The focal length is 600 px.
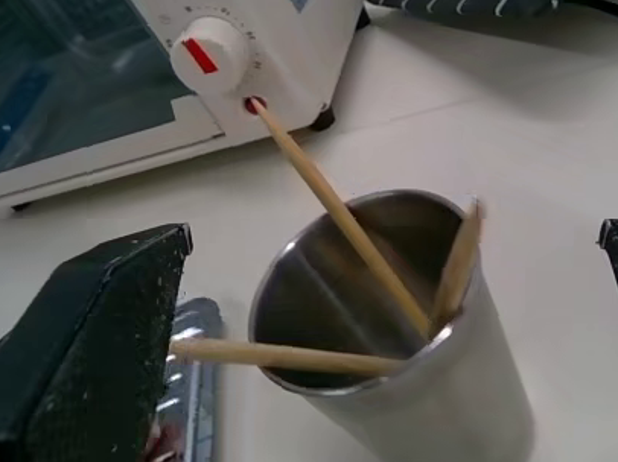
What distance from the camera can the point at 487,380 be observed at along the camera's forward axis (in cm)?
15.5

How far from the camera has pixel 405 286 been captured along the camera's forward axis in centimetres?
18.2

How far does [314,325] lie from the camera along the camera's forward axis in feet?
0.58

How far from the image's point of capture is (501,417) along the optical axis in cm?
16.7

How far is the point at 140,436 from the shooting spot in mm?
85

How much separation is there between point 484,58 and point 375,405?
0.26 metres

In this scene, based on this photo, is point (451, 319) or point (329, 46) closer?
point (451, 319)

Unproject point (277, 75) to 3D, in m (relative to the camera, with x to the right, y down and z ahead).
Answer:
(-0.017, -0.086, 0.328)

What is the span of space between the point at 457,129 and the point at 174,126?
0.17 metres

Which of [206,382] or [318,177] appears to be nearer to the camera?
[318,177]

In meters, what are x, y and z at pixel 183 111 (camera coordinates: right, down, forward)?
(-0.075, -0.072, 0.365)

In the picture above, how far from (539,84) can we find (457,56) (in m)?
0.07

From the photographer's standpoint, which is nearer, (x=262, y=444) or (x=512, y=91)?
(x=262, y=444)

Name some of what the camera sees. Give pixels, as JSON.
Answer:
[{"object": "small silver-grey metal cup", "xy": [405, 351]}]

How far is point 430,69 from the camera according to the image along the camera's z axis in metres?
0.37

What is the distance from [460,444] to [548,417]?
4.7cm

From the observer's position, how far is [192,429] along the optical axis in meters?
0.25

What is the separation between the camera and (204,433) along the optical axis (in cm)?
24.6
